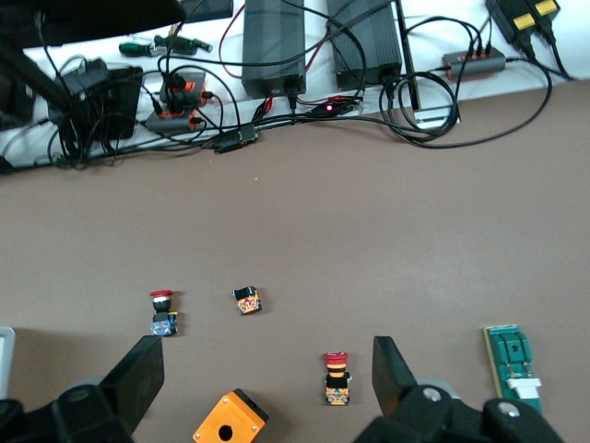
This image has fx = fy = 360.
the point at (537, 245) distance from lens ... 57 cm
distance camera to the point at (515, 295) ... 56 cm
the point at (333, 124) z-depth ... 68 cm
